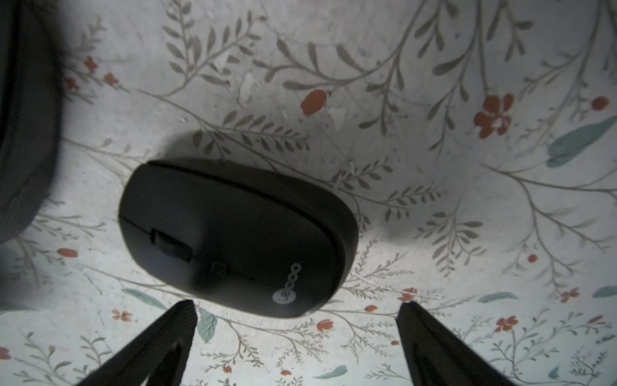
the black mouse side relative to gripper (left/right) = left
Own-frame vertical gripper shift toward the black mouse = up
